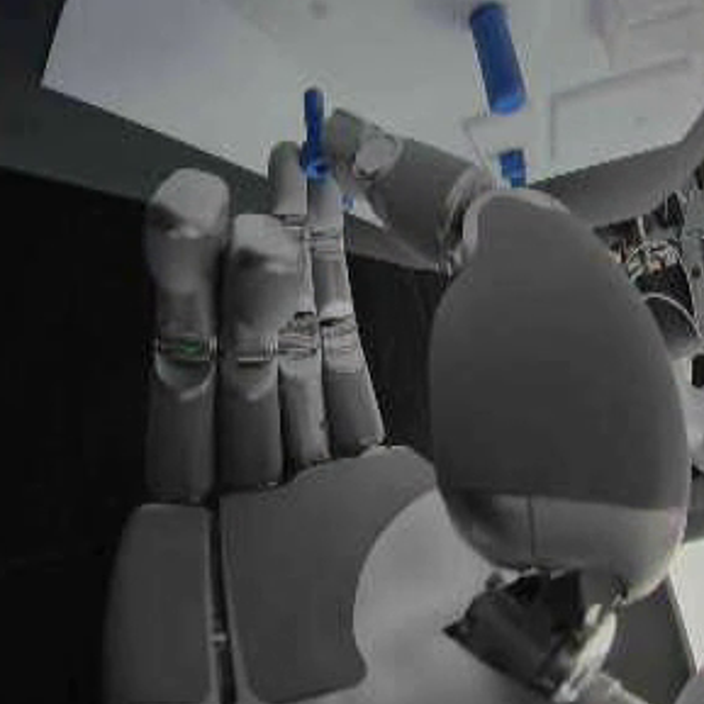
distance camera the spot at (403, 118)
19.3 cm
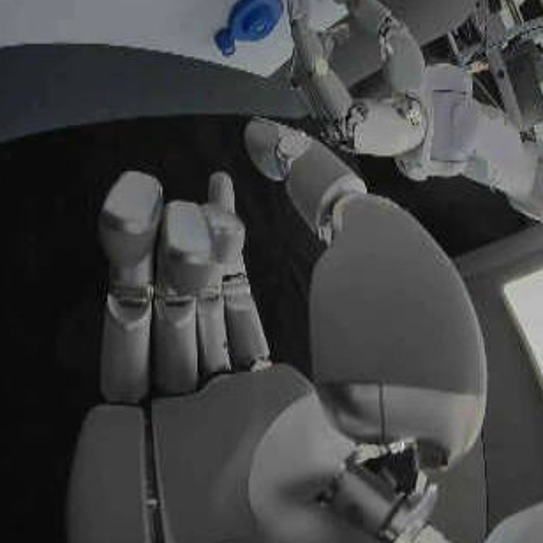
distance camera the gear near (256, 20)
18.3 cm
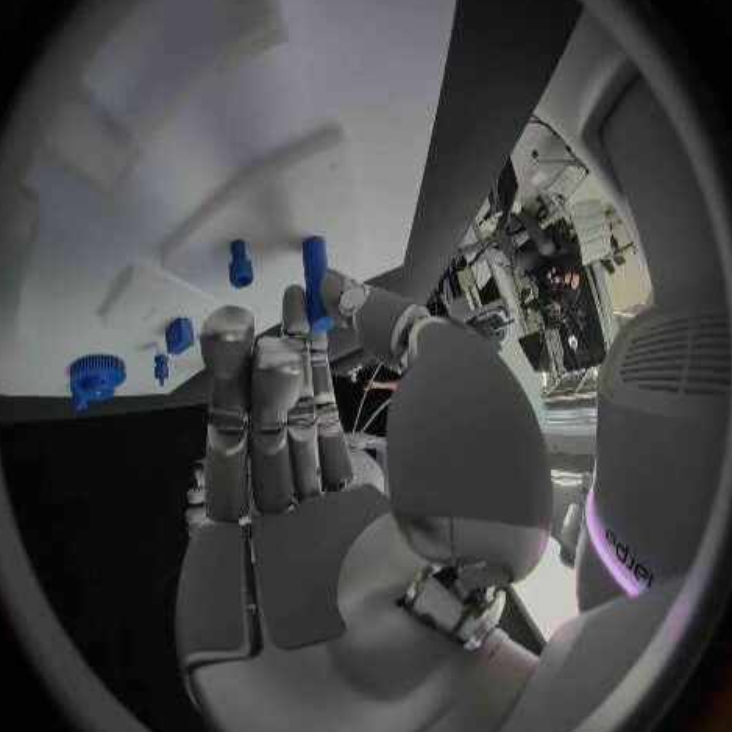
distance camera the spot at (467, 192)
14.8 cm
